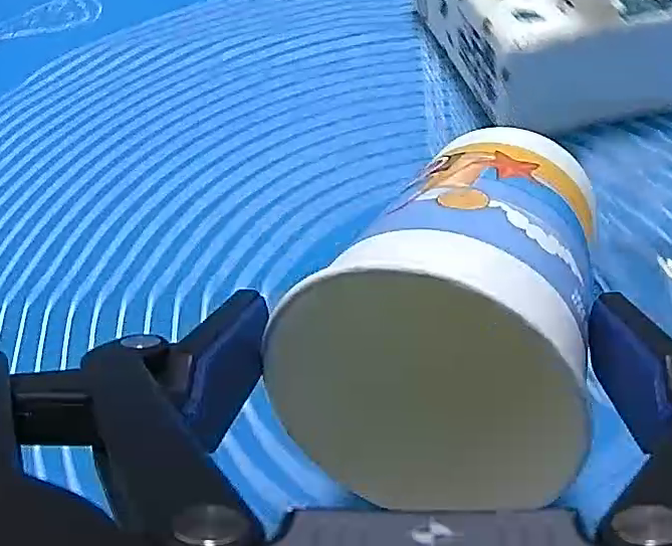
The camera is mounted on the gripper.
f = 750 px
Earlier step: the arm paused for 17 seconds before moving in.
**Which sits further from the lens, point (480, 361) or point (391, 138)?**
point (391, 138)

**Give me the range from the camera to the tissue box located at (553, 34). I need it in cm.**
26.5 cm

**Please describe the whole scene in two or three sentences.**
A paper cup with a blue, white and yellow printed design sits between two black gripper jaws, with its open end facing the camera. The surface beneath is bright blue with curved, pale lines. A white box-like object with dark markings is partly in view at the top right.

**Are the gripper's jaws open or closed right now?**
Open, with a cup between them

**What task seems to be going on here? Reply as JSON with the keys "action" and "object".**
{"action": "grasping", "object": "paper cup"}

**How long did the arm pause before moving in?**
17 seconds

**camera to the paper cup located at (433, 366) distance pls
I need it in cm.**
12.7 cm

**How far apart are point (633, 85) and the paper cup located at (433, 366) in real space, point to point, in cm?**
21.3 cm

